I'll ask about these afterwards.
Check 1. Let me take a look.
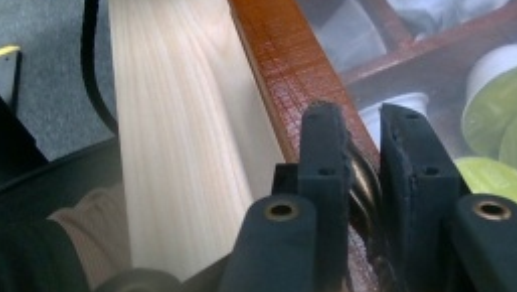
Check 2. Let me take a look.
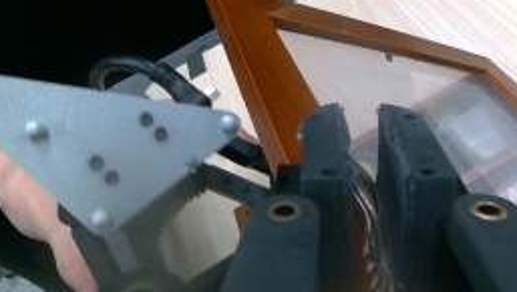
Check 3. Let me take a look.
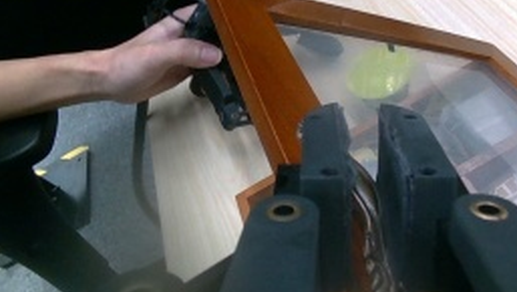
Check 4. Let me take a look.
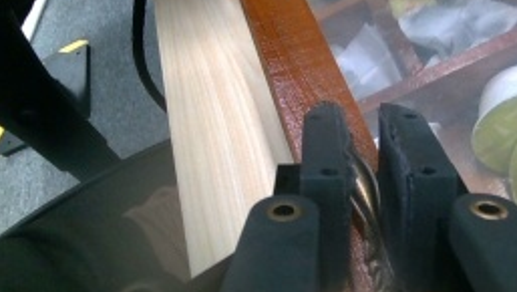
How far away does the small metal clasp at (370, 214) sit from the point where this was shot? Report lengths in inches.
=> 4.1 inches.
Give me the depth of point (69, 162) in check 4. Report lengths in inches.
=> 20.8 inches.
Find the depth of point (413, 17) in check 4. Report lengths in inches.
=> 7.3 inches.
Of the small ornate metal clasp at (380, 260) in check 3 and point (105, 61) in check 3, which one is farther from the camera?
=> Point (105, 61) in check 3.
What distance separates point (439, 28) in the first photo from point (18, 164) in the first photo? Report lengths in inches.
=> 17.7 inches.
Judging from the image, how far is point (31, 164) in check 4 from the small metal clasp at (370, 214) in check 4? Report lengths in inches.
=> 64.1 inches.
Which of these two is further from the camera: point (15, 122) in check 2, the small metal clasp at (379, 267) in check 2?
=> Point (15, 122) in check 2.
